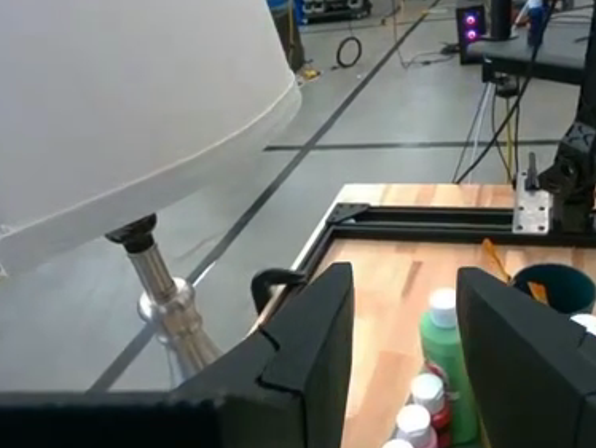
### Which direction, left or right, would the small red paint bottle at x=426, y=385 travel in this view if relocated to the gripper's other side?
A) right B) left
B) left

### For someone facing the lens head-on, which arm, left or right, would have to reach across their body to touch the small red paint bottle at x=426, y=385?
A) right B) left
A) right

